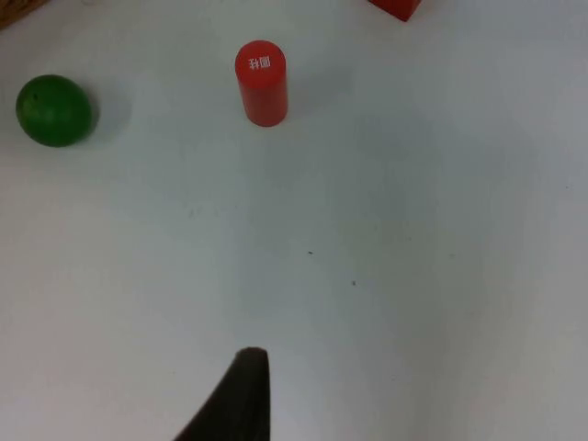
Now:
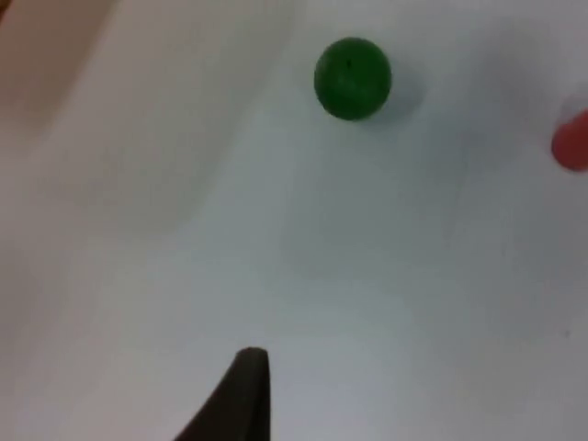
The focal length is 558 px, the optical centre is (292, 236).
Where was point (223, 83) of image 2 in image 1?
out of view
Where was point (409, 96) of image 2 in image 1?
[118, 111]
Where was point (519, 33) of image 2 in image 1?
[190, 35]
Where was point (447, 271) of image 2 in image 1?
[197, 241]
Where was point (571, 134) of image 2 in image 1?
[242, 95]
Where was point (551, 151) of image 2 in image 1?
[247, 117]
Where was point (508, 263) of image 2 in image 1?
[244, 216]
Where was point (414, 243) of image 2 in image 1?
[162, 229]
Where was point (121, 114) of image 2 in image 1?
out of view
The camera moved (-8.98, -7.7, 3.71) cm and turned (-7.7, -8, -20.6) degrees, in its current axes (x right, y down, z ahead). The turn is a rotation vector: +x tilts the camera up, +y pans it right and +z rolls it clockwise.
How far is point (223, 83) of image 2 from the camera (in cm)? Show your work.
Same point in image 1: out of view, so can't triangulate
Depth ≈ 35.0 cm
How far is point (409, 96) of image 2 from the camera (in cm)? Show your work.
Same point in image 1: (118, 111)
Lens distortion: small
Without the rotation = (118, 111) rotated by (7.7, 8, 20.6) degrees = (262, -6)
Disparity in x = 262 − 409 = -147 px
Pixels from centre = 262 − 292 = -30 px
Depth = (focal length × move right − pixels from centre × move ahead) / disparity = (558 × (-8.98) − (-30) × 3.71) / (-147) = (-5010.84 − (-111.3)) / (-147) = -4899.54 / (-147) = 33.3 cm
